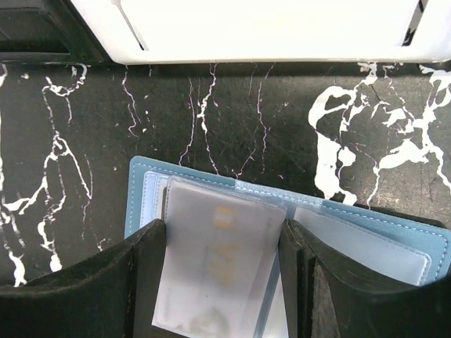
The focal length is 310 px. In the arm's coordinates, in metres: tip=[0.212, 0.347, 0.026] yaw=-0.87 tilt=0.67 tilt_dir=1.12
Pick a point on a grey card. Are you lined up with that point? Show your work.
Grey card: at (216, 274)
Where the gripper would land if lowered straight down: (223, 225)
Offset right in the picture ≈ -0.003 m
Offset up in the picture ≈ -0.026 m
Picture right, in the arm's axes = (cos(yaw), sin(yaw)) = (cos(-0.87), sin(-0.87)) = (0.645, -0.764)
Picture up, in the arm's axes = (-sin(yaw), cos(yaw)) = (0.764, 0.645)
Move = offset right × picture right + offset up × picture up = -0.003 × (0.645, -0.764) + (-0.026) × (0.764, 0.645) = (-0.022, -0.014) m
Target = tip + move = (0.212, 0.347) + (-0.022, -0.014) = (0.190, 0.333) m
Length of the move = √((-0.022)² + (-0.014)²) = 0.026 m
Lined up (within 0.02 m)? 0.026 ≥ 0.02, so no
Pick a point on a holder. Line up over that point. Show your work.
Holder: at (136, 195)
Where the gripper would land if lowered straight down: (223, 225)
Offset right in the picture ≈ -0.052 m
Offset up in the picture ≈ 0.008 m
Picture right, in the arm's axes = (cos(yaw), sin(yaw)) = (cos(-0.87), sin(-0.87)) = (0.645, -0.764)
Picture up, in the arm's axes = (-sin(yaw), cos(yaw)) = (0.764, 0.645)
Move = offset right × picture right + offset up × picture up = -0.052 × (0.645, -0.764) + 0.008 × (0.764, 0.645) = (-0.027, 0.045) m
Target = tip + move = (0.212, 0.347) + (-0.027, 0.045) = (0.185, 0.392) m
Length of the move = √((-0.027)² + 0.045²) = 0.052 m
Lined up already (within 0.02 m)? 0.052 ≥ 0.02, so no
